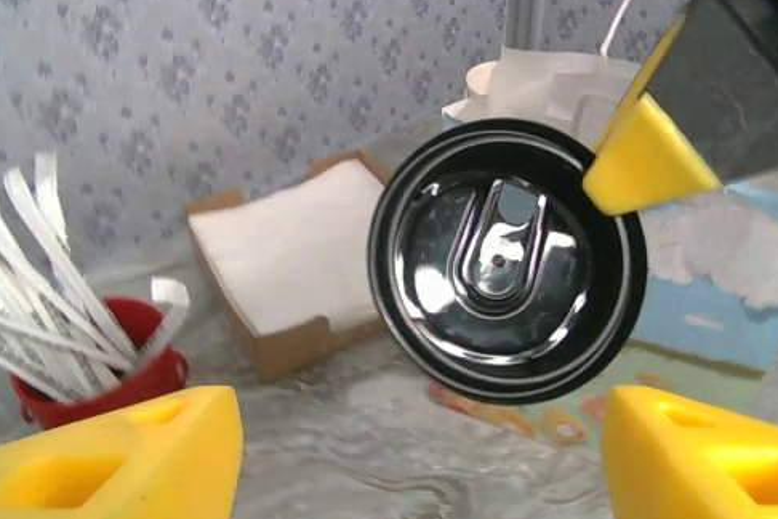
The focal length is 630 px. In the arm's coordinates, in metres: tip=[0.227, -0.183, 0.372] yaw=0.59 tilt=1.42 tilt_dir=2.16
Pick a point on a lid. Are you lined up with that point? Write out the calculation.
Lid: at (508, 284)
Spot straight below the gripper: below the picture
Offset right in the picture ~ 0.030 m
Offset up in the picture ~ 0.099 m
Picture right, in the arm's axes = (cos(yaw), sin(yaw)) = (cos(0.59), sin(0.59)) = (0.831, 0.556)
Picture up, in the arm's axes = (-sin(yaw), cos(yaw)) = (-0.556, 0.831)
Move = offset right * picture right + offset up * picture up = 0.030 * (0.831, 0.556) + 0.099 * (-0.556, 0.831) = (-0.030, 0.099) m
New position = tip + move = (0.227, -0.183) + (-0.030, 0.099) = (0.197, -0.084) m
Length of the move = sqrt((-0.030)**2 + 0.099**2) = 0.103 m
Lined up (within 0.02 m)? 0.103 >= 0.02, so no
